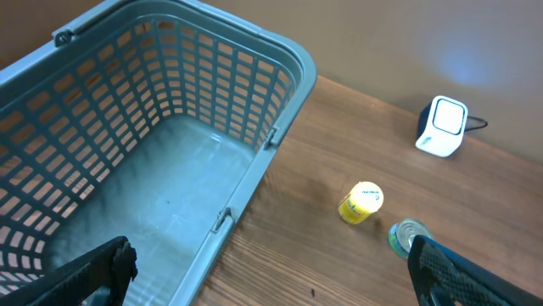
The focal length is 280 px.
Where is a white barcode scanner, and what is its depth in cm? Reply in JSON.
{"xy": [444, 116], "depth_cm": 66.0}
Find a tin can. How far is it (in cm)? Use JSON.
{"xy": [361, 203], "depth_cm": 48.8}
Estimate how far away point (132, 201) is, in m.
0.482
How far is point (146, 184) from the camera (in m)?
0.502
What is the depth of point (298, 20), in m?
0.699
